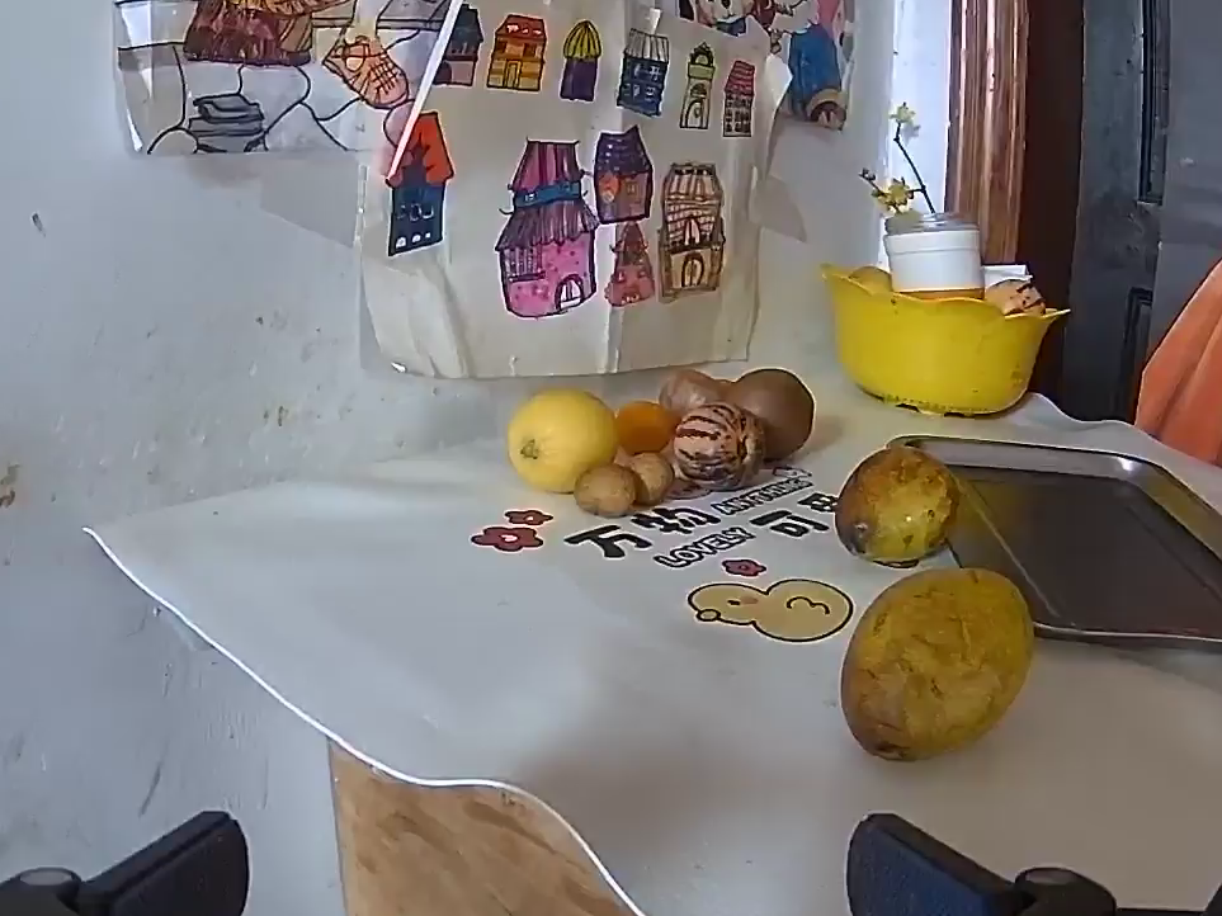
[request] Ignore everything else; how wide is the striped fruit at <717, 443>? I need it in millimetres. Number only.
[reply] 52
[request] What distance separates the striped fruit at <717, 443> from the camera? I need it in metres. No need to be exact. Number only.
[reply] 0.49
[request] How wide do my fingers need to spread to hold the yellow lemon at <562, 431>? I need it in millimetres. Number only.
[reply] 58
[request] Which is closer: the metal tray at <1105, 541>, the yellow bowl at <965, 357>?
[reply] metal tray
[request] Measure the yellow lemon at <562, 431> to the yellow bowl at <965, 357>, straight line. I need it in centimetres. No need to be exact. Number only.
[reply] 39
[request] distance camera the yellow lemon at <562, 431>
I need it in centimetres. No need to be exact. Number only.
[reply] 47
